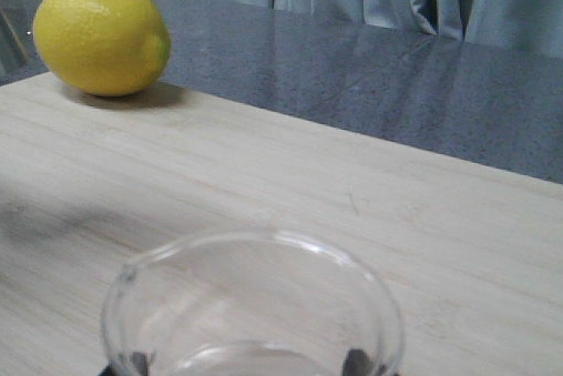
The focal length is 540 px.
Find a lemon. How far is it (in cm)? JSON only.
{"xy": [103, 39], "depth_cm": 30.0}
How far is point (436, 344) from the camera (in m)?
0.168
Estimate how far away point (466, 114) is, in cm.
38.6
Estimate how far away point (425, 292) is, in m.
0.189
